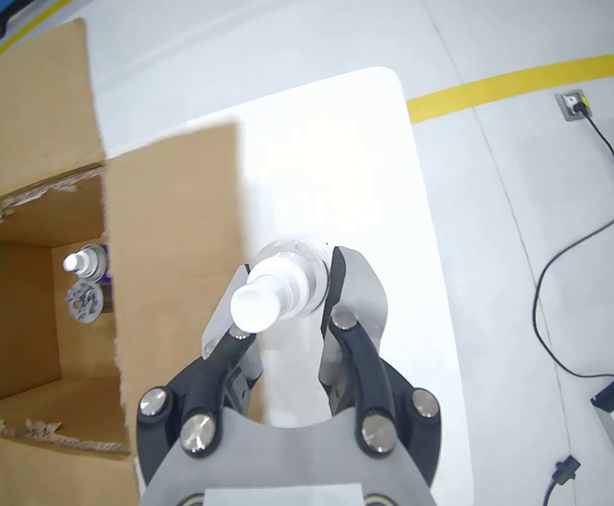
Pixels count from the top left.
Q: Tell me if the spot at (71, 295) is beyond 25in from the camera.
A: No
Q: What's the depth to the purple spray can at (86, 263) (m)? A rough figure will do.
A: ~0.24m
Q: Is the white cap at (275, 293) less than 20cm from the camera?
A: Yes
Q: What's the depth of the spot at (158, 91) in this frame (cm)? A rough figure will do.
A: ~110cm
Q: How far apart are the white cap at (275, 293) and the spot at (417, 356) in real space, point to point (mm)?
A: ~267mm
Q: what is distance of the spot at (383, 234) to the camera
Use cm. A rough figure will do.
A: ~30cm
